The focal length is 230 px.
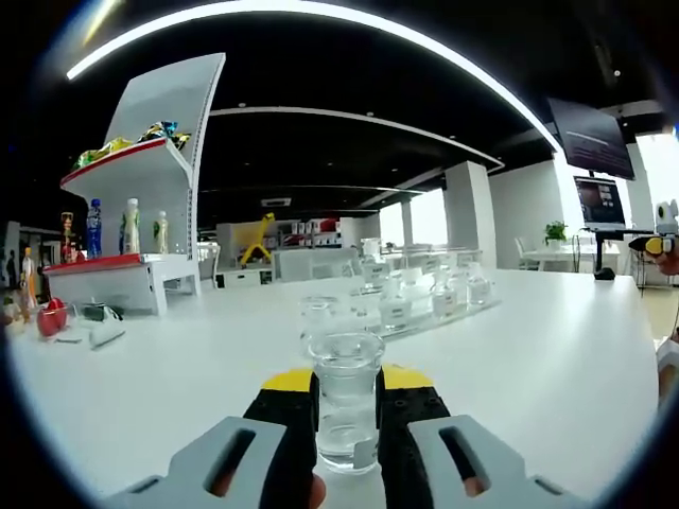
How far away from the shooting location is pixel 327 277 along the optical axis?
1190mm

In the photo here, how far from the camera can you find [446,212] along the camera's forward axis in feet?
16.330

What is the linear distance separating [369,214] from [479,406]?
19.104 ft

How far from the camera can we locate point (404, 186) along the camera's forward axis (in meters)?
5.394

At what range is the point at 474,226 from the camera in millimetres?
3885

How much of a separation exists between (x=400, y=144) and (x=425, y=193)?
224.3cm

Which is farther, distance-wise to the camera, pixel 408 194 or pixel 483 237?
pixel 408 194

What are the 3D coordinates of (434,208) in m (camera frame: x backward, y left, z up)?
(-5.334, -2.246, 1.263)

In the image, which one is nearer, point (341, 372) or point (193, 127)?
point (341, 372)

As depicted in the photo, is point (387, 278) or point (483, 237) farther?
point (483, 237)

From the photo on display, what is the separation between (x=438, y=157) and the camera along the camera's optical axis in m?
4.007

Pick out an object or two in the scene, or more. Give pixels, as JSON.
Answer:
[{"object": "white table", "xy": [553, 360]}]

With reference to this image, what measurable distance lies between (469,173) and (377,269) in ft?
15.012

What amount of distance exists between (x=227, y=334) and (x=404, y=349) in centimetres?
31.1

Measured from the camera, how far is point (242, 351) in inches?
11.47

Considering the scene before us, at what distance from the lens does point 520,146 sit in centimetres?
304.5

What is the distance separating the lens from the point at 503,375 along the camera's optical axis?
0.168m

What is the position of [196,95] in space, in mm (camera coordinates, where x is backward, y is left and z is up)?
(-706, 749, 810)
